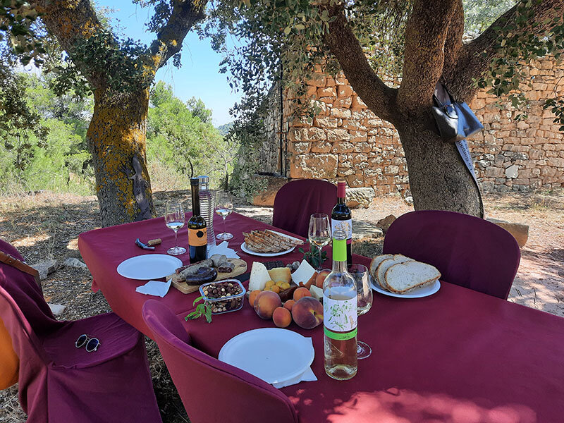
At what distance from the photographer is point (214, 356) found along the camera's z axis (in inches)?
38.6

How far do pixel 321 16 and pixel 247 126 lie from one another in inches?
121

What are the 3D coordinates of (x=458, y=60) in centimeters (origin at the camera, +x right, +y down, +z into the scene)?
(157, -133, 307)

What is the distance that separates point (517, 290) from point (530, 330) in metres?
2.39

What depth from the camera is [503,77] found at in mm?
2738

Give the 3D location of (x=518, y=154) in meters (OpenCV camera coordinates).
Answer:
(5.20, -1.25, 7.61)

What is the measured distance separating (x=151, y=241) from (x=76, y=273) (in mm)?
1989

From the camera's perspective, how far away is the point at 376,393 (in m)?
0.81

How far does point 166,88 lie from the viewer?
15578mm

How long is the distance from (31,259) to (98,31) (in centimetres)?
249

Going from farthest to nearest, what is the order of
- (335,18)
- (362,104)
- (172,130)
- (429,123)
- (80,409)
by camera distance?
1. (172,130)
2. (362,104)
3. (429,123)
4. (335,18)
5. (80,409)

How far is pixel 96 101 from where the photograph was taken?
146 inches

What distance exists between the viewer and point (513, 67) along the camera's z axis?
2.61 metres

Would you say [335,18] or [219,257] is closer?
[219,257]

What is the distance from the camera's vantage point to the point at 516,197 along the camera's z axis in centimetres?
728

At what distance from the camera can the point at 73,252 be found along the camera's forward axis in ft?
13.1

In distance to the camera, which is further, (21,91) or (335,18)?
(21,91)

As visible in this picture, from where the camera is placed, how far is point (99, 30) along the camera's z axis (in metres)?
3.47

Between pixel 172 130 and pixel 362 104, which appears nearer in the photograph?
pixel 362 104

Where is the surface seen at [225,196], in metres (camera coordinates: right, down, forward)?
(-0.33, -0.09, 2.05)

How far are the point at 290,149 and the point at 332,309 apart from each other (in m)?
5.28

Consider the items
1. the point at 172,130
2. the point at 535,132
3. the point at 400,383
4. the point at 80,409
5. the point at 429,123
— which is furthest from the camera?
the point at 172,130

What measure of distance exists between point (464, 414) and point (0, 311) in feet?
4.97
